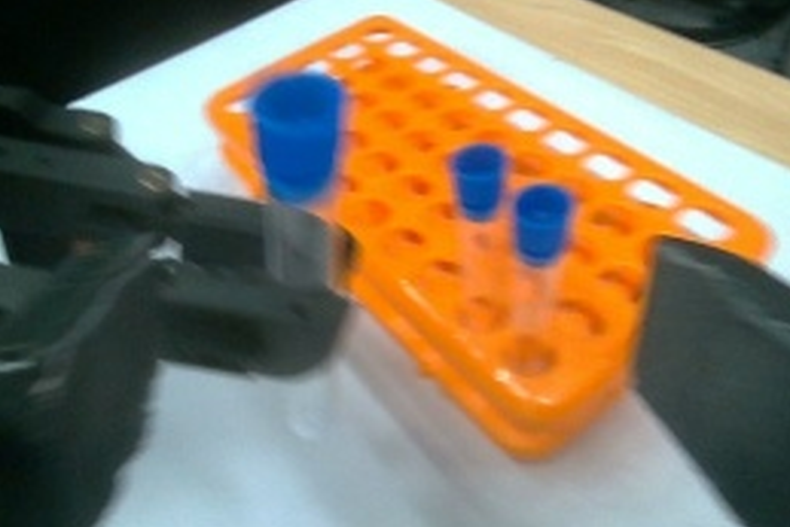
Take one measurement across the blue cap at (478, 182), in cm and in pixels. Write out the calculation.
Actual size ≈ 2.2 cm
Opposite edges: (478, 144), (478, 220)
Apparent size = 220 - 144 = 76 px
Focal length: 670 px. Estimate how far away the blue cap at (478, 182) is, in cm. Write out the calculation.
Depth = focal length × actual size / apparent size = 670 × 2.2 / 76 = 19.4 cm
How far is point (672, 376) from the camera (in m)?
0.085
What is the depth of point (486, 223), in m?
0.193
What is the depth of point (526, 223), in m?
0.171
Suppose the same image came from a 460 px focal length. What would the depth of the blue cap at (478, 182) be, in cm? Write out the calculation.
Depth = focal length × actual size / apparent size = 460 × 2.2 / 76 = 13.3 cm
